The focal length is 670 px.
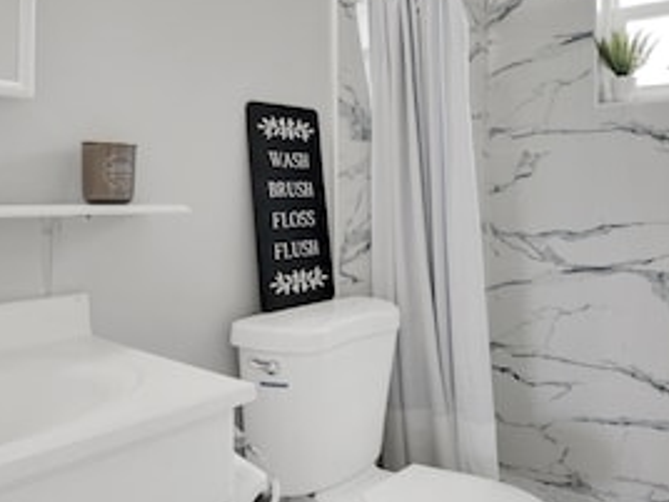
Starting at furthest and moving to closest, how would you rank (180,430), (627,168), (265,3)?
(627,168) → (265,3) → (180,430)

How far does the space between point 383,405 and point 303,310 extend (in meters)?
0.31

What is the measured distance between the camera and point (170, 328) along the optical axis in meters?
1.57

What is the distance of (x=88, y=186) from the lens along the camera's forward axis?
132cm

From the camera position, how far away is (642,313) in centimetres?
224

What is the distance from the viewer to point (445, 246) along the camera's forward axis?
189 centimetres

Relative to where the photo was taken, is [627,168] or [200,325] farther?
[627,168]

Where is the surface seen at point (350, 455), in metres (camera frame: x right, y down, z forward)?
(0.04, 0.47, 1.63)

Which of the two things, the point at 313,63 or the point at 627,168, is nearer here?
the point at 313,63

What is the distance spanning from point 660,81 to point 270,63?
1.36 m

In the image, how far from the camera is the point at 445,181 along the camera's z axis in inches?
73.1

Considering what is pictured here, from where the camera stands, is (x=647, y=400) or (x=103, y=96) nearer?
(x=103, y=96)

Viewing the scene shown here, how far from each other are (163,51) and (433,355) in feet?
3.56

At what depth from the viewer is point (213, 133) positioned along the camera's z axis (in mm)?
1626

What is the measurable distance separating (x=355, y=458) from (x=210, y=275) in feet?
1.81

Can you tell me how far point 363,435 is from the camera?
1.65m

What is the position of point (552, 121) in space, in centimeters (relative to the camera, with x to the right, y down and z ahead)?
(81, -48, 238)

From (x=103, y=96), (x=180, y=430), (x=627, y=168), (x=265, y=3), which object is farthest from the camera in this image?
(x=627, y=168)

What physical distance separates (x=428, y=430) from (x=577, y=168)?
107 cm

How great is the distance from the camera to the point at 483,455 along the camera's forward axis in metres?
1.89

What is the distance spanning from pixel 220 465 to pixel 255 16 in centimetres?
113

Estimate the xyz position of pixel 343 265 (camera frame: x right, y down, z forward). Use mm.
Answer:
(31, 34, 1971)

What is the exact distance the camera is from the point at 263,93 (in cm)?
174
